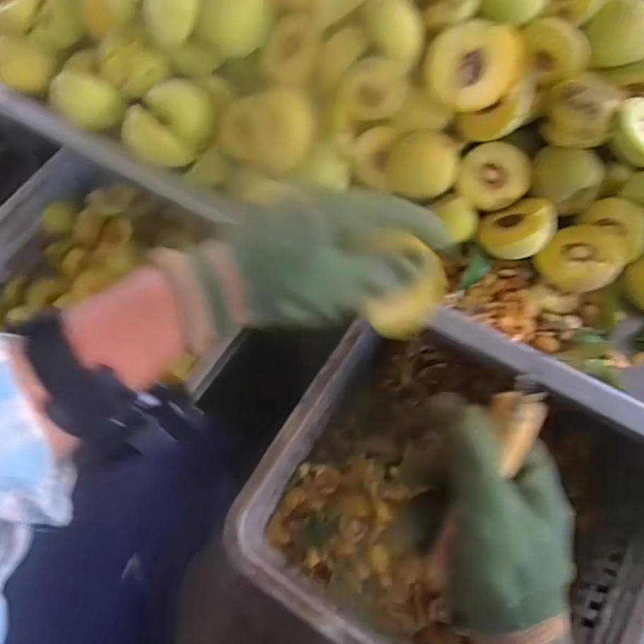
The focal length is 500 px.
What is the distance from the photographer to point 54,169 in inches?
25.87

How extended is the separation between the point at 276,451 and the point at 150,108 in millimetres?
332

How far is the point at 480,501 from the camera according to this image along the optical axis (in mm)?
254

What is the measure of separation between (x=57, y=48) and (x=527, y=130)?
1.400 ft

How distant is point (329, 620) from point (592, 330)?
1.103 feet

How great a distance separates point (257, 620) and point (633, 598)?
47.1cm

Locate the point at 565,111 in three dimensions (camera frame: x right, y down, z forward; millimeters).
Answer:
(190, -165, 393)

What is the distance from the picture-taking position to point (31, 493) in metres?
0.24

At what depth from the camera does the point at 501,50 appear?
14.71 inches

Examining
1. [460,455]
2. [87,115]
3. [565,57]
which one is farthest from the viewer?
[87,115]

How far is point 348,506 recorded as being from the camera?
0.58 metres

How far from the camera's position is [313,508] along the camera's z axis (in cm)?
57.8

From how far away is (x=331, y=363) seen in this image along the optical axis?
1.744ft

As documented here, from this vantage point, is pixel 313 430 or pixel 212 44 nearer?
pixel 212 44

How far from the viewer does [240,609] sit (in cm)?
69.5

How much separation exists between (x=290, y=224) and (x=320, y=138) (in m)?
0.18

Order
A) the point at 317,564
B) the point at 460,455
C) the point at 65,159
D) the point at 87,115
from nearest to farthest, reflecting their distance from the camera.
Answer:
the point at 460,455 < the point at 87,115 < the point at 317,564 < the point at 65,159

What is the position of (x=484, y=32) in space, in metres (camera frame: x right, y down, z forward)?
(0.118, -0.210, 0.365)

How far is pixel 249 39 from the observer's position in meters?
0.41

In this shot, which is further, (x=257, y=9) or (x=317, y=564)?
(x=317, y=564)

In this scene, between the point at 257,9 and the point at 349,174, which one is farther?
the point at 349,174

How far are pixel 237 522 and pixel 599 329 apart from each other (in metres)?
0.36

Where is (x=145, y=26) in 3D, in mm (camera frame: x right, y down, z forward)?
(-141, -236, 402)
